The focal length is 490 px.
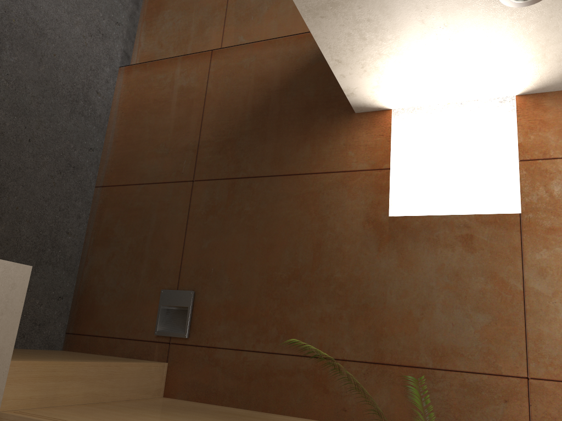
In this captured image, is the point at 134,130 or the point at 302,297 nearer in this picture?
the point at 302,297

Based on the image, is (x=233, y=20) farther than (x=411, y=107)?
Yes

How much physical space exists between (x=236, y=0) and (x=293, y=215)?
1737 millimetres

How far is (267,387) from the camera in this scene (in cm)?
245

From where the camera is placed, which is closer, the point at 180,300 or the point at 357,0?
the point at 357,0

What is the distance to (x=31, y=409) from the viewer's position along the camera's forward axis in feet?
6.25

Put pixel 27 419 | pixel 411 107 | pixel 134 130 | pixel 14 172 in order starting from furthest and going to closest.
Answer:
pixel 134 130 > pixel 14 172 > pixel 411 107 > pixel 27 419

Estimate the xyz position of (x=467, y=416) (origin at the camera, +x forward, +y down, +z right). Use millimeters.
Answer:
(2070, 879, 795)

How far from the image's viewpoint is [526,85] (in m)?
2.29

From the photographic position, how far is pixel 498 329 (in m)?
2.12

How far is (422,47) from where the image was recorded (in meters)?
2.08

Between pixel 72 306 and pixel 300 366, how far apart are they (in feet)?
5.20

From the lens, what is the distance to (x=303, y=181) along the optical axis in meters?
2.70

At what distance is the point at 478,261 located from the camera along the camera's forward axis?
7.31 feet

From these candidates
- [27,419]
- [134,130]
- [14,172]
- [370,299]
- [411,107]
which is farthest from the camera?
[134,130]

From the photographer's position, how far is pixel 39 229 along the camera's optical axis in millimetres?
2903

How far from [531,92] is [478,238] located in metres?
0.76

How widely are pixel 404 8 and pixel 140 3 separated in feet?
8.69

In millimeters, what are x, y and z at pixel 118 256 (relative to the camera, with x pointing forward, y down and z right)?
(3066, 292, -1025)

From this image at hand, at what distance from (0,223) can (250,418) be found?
172 cm

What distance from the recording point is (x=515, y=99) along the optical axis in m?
2.40

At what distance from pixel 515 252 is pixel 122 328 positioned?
7.16 ft

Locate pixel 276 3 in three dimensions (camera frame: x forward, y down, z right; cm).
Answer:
(329, -140, -3)
